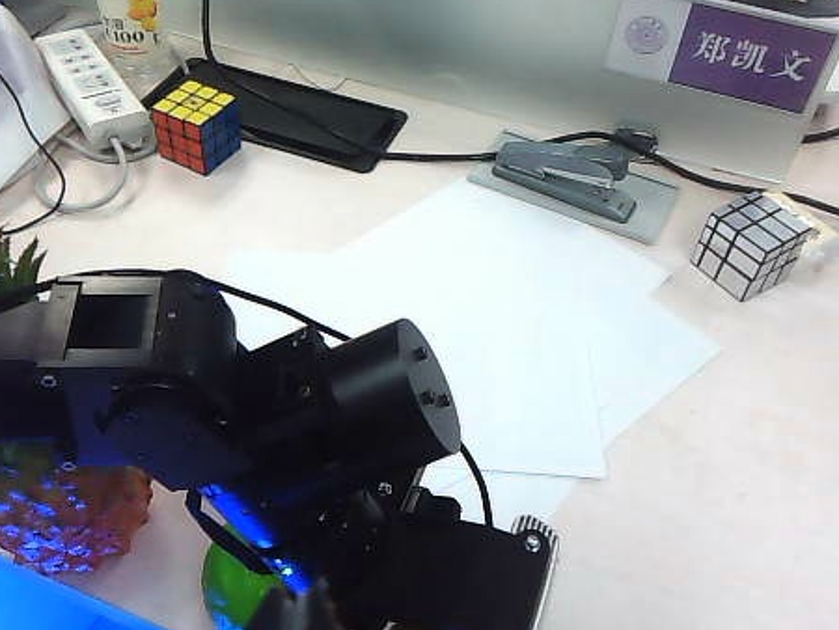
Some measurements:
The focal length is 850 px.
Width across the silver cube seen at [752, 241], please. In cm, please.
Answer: 8.2 centimetres
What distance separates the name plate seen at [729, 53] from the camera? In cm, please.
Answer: 75.3 centimetres
